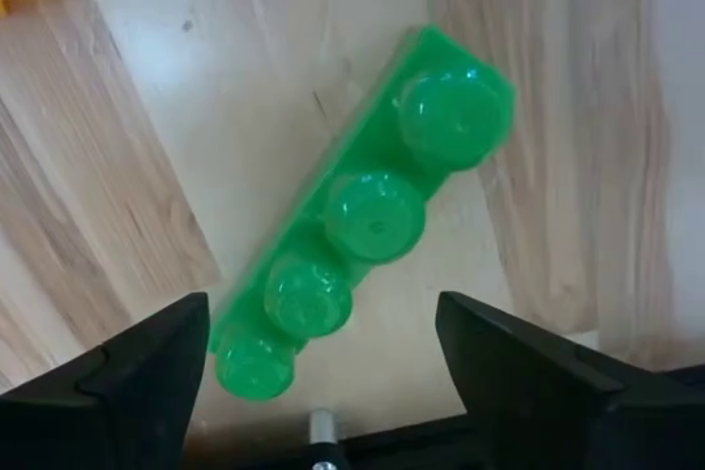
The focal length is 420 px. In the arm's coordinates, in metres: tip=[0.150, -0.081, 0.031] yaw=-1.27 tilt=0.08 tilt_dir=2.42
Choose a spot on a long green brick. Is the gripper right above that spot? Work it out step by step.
Long green brick: pixel (360, 227)
Spot straight below the gripper: (329, 286)
Gap right in the image ≈ 0.008 m
Gap up in the image ≈ 0.019 m
Image right, in the arm's axes = (cos(yaw), sin(yaw)) = (cos(-1.27), sin(-1.27)) = (0.296, -0.955)
Image up, in the arm's axes = (-sin(yaw), cos(yaw)) = (0.955, 0.296)
Move = gap right × image right + gap up × image up = 0.008 × (0.296, -0.955) + 0.019 × (0.955, 0.296) = (0.021, -0.002) m
Goal = tip + move = (0.150, -0.081) + (0.021, -0.002) = (0.171, -0.083) m
Distance to move = √(0.021² + (-0.002)²) = 0.021 m
Lined up (within 0.02 m)? 0.021 ≥ 0.02, so no
